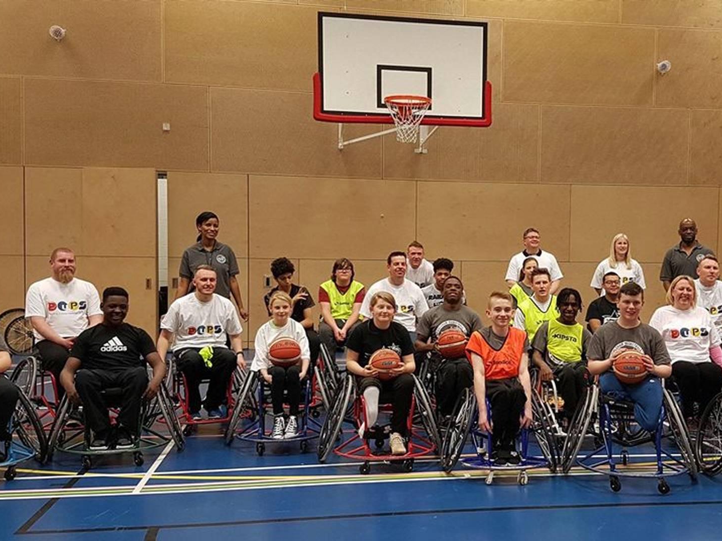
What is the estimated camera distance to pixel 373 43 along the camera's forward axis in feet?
26.1

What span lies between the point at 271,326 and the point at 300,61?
5.34 meters

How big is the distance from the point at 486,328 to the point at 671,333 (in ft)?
4.52

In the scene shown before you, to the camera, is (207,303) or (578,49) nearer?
(207,303)

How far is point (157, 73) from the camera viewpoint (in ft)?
30.2

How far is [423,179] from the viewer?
31.9ft

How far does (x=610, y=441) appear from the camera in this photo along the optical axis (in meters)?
4.11

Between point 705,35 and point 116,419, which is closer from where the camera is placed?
point 116,419

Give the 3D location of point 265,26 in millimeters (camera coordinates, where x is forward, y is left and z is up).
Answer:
(9349, 1225, 3158)

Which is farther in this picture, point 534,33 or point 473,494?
point 534,33

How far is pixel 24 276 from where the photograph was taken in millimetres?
9155

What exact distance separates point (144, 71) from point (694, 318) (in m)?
7.20

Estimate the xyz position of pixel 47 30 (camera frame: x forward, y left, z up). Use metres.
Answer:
(9.01, 3.87, 2.96)

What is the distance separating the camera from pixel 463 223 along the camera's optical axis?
9787 millimetres

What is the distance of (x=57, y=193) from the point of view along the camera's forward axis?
912 cm

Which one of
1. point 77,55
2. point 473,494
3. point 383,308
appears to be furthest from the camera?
point 77,55

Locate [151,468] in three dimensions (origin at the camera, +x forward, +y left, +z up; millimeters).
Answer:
(4521, 1301, -1234)

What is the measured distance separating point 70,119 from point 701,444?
26.1 feet

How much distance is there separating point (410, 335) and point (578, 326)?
126cm

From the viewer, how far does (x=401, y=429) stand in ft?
14.8

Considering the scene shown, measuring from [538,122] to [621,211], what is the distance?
1717 millimetres

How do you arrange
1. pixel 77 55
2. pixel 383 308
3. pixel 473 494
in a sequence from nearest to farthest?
pixel 473 494 → pixel 383 308 → pixel 77 55

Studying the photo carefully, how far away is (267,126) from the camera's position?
9.43 metres
